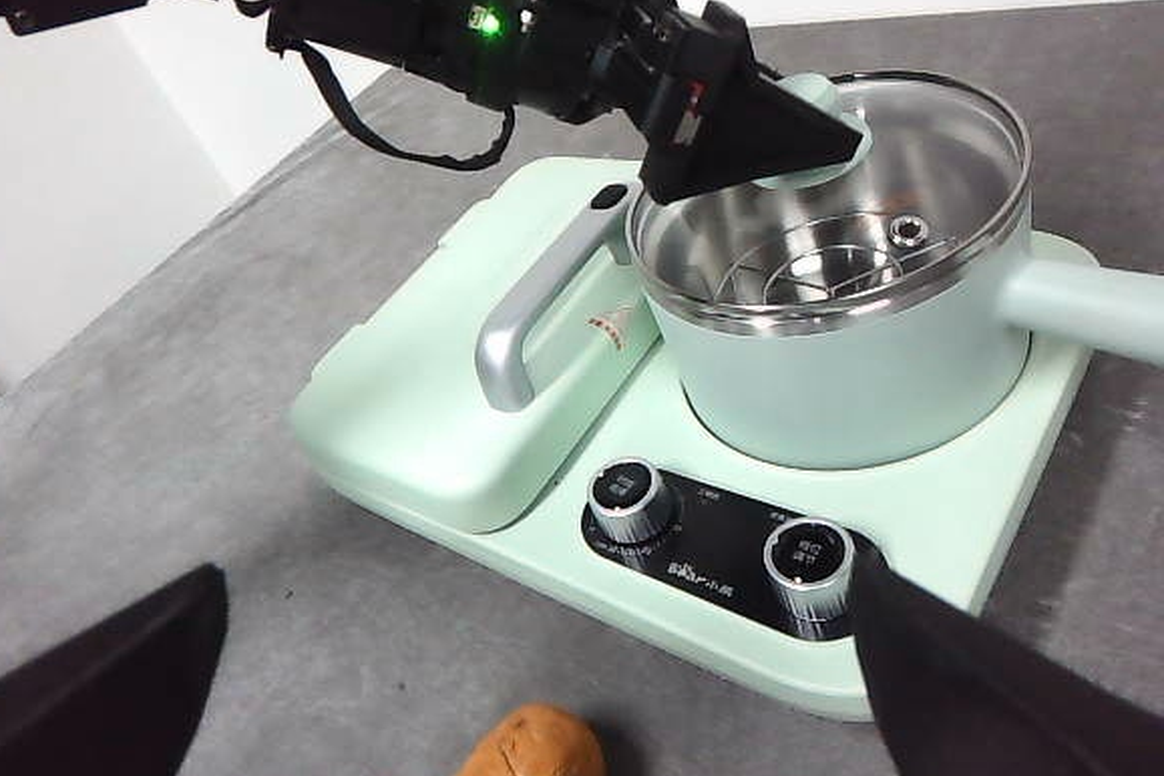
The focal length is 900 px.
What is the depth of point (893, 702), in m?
0.11
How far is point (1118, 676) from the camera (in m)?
0.33
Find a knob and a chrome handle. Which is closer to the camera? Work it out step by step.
Knob: pixel (630, 497), depth ~ 38.2 cm
Chrome handle: pixel (598, 226), depth ~ 44.5 cm
Compare the depths: 38.2 < 44.5
Closer: knob
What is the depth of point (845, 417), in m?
0.35
